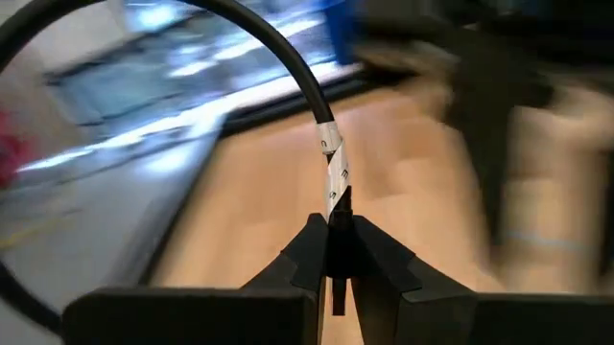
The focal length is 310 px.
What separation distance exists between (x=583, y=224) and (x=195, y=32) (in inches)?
126.44

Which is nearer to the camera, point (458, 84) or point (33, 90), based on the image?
point (458, 84)

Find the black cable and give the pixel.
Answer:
[289,57]

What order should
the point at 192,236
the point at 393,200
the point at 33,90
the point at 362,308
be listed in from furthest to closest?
the point at 33,90 > the point at 192,236 > the point at 393,200 > the point at 362,308

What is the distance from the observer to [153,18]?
2762 mm

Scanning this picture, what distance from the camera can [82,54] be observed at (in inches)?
107.93

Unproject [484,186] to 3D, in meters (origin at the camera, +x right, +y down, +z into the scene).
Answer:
(0.071, 0.004, 0.125)

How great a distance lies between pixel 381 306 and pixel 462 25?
11.9cm

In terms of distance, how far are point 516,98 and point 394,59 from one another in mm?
62

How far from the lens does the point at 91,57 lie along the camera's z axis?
276.7 centimetres

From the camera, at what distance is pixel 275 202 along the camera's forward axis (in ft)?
1.228

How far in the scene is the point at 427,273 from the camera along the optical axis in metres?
0.065

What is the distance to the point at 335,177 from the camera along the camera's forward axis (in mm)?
93

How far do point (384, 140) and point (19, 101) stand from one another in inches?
132.62

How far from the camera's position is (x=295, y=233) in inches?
12.67

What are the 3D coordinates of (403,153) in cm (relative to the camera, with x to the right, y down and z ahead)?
(10.9, -2.5, 36.2)

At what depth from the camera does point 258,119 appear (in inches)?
23.26

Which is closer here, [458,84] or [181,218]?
[458,84]
